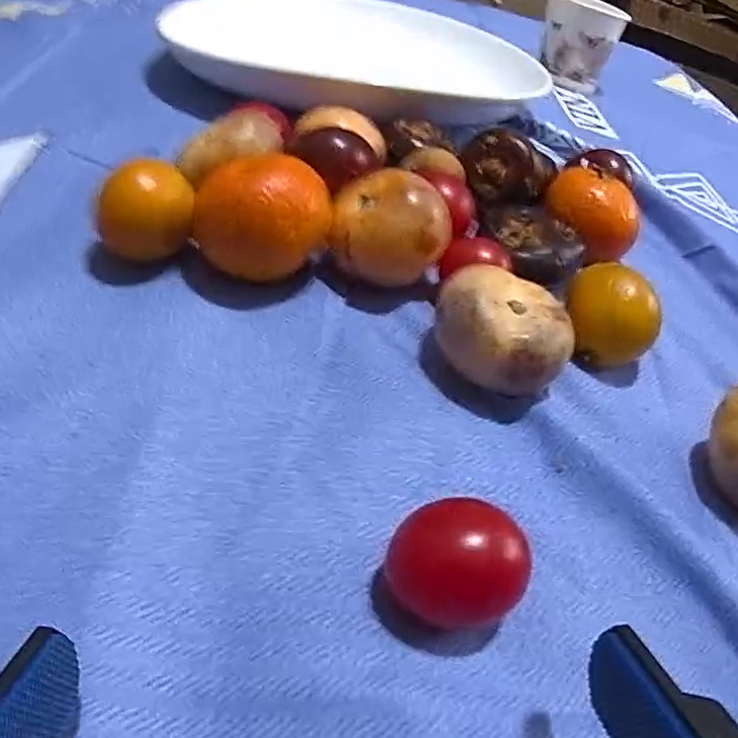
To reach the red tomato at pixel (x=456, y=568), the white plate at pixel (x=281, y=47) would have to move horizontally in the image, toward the right.
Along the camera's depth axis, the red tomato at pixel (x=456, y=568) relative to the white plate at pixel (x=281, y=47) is closer.
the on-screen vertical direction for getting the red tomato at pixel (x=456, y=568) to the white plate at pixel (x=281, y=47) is up
